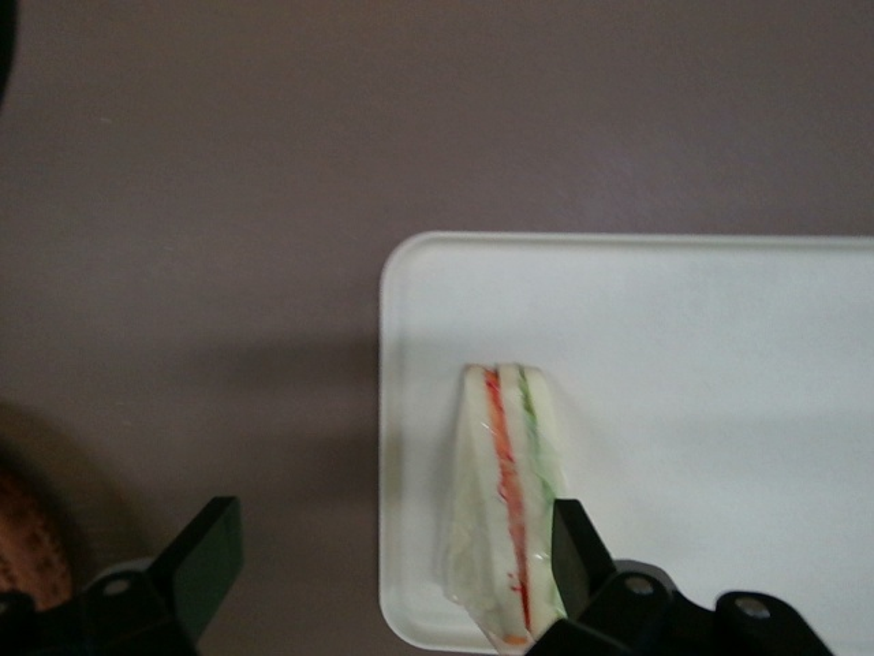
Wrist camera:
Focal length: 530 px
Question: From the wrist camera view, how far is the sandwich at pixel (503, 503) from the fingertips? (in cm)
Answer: 11.3

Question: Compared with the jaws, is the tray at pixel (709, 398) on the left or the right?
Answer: right

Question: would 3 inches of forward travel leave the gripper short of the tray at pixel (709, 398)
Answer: yes

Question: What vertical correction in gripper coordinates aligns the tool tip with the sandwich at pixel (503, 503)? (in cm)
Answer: down 4.8

